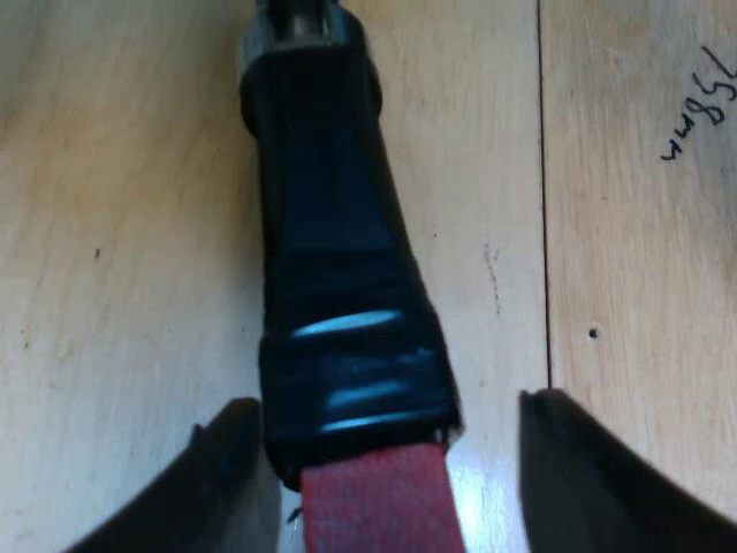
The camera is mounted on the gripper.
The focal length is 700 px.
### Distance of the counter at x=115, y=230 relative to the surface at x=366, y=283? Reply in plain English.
The distance of the surface at x=366, y=283 from the counter at x=115, y=230 is about 18.1 cm.

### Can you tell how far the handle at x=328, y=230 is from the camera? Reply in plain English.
The depth of the handle at x=328, y=230 is 14.2 cm.

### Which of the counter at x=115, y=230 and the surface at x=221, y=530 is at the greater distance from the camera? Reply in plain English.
Between the counter at x=115, y=230 and the surface at x=221, y=530, the more distant from the lens is the counter at x=115, y=230.

